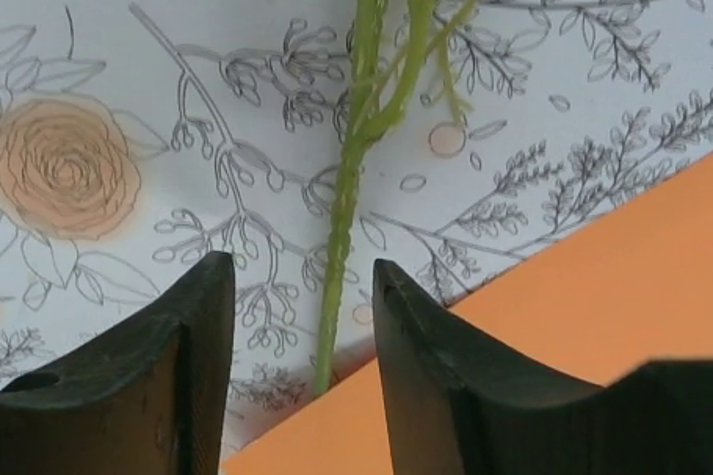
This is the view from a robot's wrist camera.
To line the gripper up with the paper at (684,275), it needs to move 4.1 in to the right.
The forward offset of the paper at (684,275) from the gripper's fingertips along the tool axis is 0.4 in.
